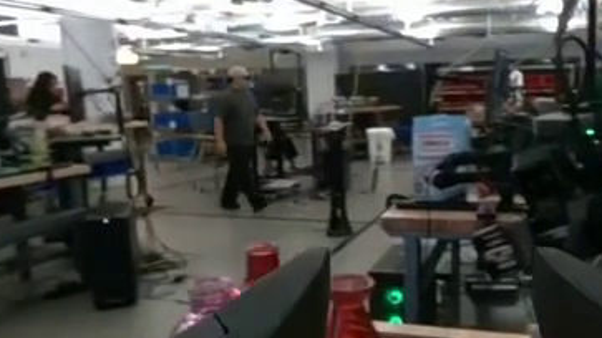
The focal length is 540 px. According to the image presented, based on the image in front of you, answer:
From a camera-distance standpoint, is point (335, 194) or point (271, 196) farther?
point (271, 196)

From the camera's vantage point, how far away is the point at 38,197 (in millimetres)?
3659

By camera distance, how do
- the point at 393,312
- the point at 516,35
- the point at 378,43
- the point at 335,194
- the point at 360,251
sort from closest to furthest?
the point at 393,312
the point at 360,251
the point at 335,194
the point at 516,35
the point at 378,43

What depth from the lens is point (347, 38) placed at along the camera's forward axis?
5.919 meters

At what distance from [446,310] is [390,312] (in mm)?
424

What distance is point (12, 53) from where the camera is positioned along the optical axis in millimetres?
5361

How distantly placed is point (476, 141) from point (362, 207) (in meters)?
3.268

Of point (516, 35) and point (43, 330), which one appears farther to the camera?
point (516, 35)

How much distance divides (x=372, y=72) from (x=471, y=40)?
1115 mm

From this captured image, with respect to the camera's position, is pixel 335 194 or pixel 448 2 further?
pixel 448 2

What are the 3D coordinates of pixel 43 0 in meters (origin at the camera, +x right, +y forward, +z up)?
(-2.437, 5.661, 1.624)

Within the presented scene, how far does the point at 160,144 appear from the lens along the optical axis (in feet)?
20.562

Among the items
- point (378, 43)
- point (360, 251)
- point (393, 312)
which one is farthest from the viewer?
point (378, 43)

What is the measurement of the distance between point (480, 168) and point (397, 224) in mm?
330

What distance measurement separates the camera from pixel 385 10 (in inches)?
222.92

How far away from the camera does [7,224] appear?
340.6cm

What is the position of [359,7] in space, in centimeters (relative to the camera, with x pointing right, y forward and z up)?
(63.3, 571.6, 171.9)

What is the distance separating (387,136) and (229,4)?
2.176 m

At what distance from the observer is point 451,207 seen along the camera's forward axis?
1761 mm

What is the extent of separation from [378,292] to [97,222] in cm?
195.3

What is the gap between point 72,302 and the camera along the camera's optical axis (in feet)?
11.585

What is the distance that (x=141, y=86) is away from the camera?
5944 mm

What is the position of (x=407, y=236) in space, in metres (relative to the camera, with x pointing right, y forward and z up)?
(0.352, 1.739, -0.221)
